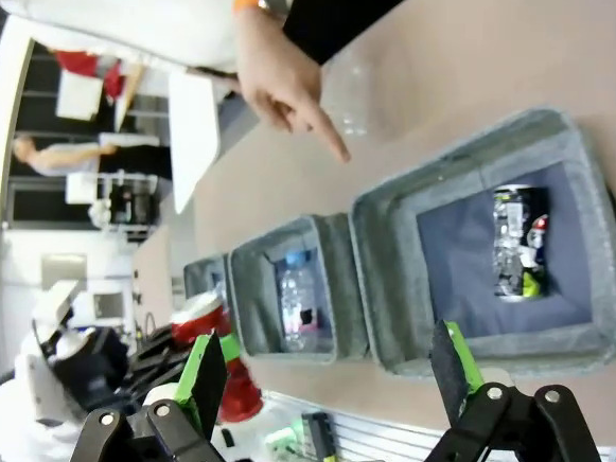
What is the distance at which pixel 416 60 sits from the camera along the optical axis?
0.48m

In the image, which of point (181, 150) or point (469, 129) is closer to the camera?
point (469, 129)

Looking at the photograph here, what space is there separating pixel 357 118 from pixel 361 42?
12.8 centimetres

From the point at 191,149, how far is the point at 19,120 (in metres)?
5.59

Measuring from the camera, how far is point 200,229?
1.15m

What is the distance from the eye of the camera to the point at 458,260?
43.0 centimetres

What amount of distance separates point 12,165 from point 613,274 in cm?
671.6

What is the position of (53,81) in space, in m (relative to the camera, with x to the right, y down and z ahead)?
(-4.487, -2.675, 5.458)

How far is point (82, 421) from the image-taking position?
0.950 ft

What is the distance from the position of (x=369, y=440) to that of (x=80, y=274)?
19.773 ft

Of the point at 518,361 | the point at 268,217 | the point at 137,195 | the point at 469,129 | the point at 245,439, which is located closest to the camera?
the point at 518,361

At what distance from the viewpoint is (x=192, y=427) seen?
0.290 ft

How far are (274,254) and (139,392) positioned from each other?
483mm

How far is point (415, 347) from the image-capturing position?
461 millimetres

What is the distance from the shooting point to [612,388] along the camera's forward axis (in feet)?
0.88

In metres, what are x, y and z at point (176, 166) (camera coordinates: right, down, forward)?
(-0.654, -0.321, 1.844)

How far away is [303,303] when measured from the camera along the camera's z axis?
63.5cm

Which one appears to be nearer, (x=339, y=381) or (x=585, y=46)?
(x=585, y=46)

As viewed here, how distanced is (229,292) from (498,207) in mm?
602

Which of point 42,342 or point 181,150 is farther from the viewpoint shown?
point 181,150

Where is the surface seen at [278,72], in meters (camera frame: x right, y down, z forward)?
(-0.031, -0.167, 0.386)

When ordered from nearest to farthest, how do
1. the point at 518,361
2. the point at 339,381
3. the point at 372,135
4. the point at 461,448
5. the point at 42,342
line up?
the point at 461,448 → the point at 42,342 → the point at 518,361 → the point at 372,135 → the point at 339,381

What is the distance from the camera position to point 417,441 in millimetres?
643
